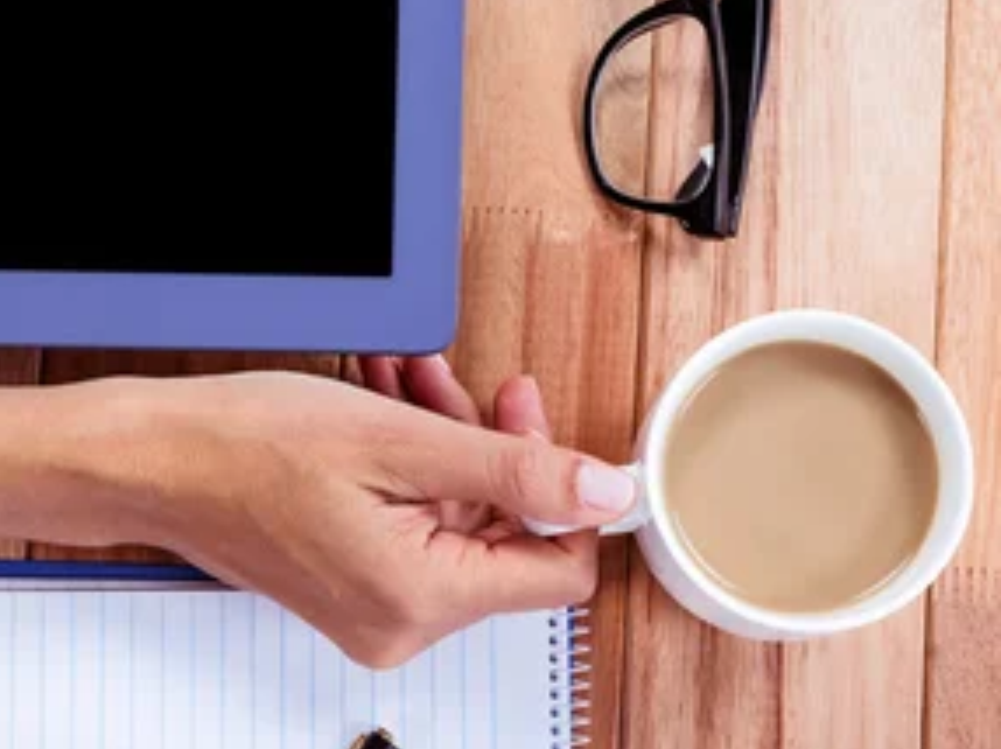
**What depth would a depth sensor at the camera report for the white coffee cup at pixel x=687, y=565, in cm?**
81.6 centimetres

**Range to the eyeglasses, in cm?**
87.7 centimetres

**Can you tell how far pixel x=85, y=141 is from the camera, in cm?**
83.0 centimetres

